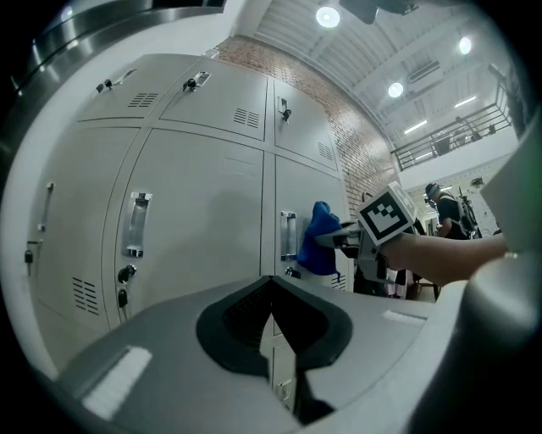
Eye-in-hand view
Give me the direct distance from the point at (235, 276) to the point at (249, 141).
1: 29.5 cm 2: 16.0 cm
1
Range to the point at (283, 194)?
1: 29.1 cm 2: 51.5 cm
1
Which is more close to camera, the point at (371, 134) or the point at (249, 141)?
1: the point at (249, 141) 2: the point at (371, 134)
1
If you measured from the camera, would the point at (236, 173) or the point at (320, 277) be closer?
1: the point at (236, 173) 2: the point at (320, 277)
1
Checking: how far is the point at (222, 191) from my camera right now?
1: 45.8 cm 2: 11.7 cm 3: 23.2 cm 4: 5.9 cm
3
